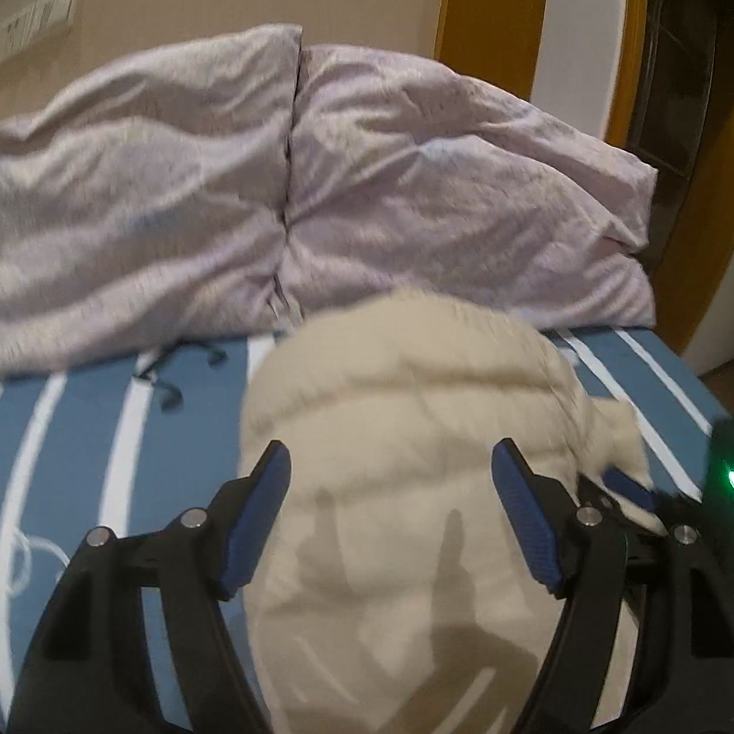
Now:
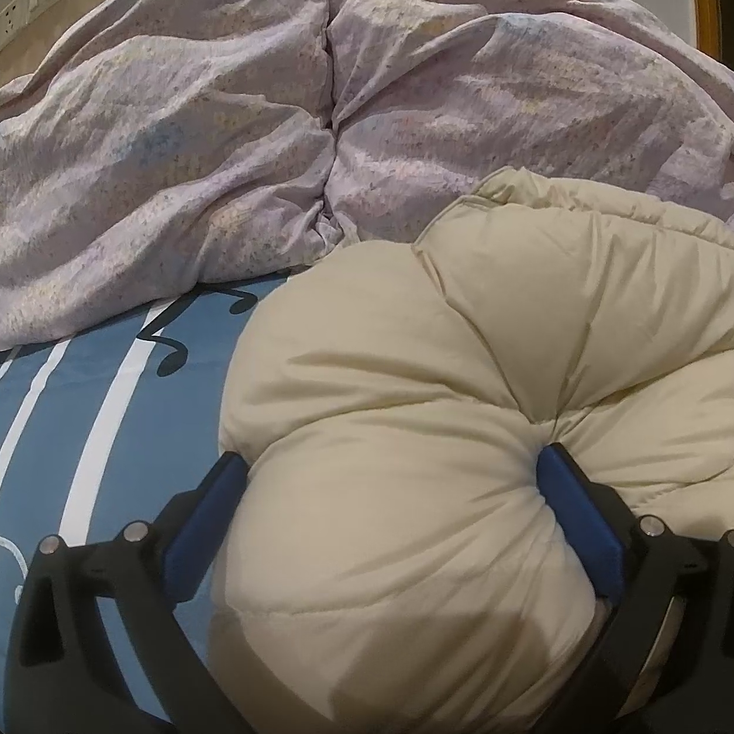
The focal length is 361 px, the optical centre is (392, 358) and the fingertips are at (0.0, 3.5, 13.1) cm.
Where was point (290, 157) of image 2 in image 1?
[254, 248]
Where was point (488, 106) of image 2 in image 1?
[400, 222]
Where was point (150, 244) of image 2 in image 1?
[147, 308]
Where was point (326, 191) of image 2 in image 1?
[278, 275]
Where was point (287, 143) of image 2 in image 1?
[253, 238]
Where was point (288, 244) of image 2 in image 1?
[250, 315]
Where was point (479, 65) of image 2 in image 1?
[398, 190]
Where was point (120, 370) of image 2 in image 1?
[126, 405]
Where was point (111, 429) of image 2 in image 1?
[131, 451]
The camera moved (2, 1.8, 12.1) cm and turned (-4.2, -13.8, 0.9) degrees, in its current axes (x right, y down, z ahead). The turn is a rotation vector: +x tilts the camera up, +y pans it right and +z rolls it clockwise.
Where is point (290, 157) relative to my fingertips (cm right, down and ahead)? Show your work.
Match in image 1: (254, 248)
Lens distortion: too large to triangulate
Estimated depth ≈ 24.6 cm
Right of the camera ≈ -8.1 cm
Down from the camera ≈ -16.0 cm
From the fingertips = (right, down, depth) − fingertips = (-8.1, -16.0, 24.6) − (0.0, 3.5, 13.1) = (-8.1, -19.5, 11.5) cm
Between the fingers? no
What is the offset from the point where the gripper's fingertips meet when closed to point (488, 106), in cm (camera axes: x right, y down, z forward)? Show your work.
Match in image 1: (400, 222)
Lens distortion: too large to triangulate
Estimated depth ≈ 20.6 cm
Right of the camera ≈ 6.9 cm
Down from the camera ≈ -18.1 cm
From the fingertips = (right, down, depth) − fingertips = (6.9, -18.1, 20.6) − (0.0, 3.5, 13.1) = (6.9, -21.6, 7.5) cm
Between the fingers? no
